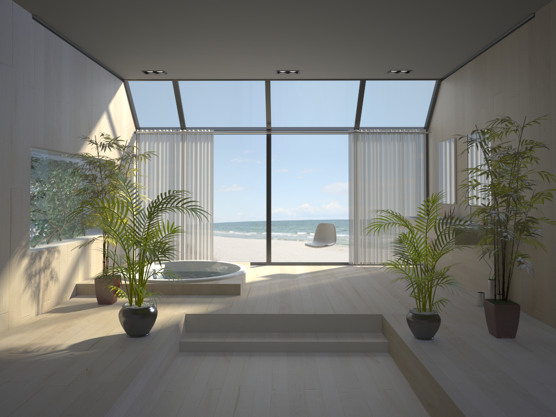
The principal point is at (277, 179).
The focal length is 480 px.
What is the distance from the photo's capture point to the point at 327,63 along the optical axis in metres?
6.03

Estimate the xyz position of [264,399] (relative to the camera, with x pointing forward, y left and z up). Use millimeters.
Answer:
(3244, 93, -1487)

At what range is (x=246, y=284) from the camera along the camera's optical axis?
5.94 meters

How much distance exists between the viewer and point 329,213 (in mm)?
17668

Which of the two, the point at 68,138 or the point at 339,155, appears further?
the point at 339,155

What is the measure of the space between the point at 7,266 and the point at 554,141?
468cm

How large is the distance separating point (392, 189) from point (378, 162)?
0.48 meters

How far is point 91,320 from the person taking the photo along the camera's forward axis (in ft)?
14.0

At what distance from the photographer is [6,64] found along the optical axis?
13.0 ft

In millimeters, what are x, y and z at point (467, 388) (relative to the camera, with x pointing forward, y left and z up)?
(2786, -1097, -1210)

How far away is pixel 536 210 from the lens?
4.32m

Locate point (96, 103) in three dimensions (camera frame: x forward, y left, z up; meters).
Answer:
(5.91, 2.23, 0.94)

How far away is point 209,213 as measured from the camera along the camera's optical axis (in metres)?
7.43

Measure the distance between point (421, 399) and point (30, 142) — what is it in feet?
12.6

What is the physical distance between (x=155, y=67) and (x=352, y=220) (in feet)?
11.8

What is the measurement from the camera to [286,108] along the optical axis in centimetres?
1787

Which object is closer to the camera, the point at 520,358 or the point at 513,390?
the point at 513,390

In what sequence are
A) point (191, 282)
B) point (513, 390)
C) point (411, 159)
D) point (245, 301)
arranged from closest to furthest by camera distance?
1. point (513, 390)
2. point (245, 301)
3. point (191, 282)
4. point (411, 159)

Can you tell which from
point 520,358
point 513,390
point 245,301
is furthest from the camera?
point 245,301

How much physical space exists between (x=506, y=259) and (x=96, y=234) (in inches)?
186

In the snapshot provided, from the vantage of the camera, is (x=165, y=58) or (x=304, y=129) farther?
(x=304, y=129)

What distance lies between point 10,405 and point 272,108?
15831mm

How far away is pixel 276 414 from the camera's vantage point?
9.94ft
